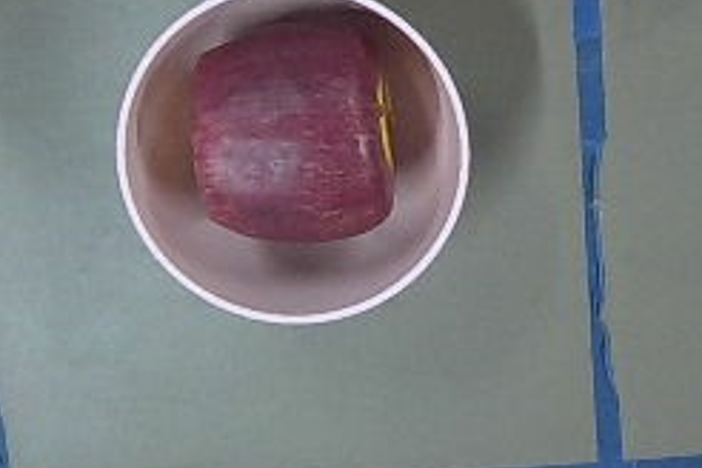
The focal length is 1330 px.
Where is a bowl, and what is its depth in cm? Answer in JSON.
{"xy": [269, 281], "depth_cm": 47.2}
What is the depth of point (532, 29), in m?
0.495
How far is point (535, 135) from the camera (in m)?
0.502
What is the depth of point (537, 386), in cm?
51.8
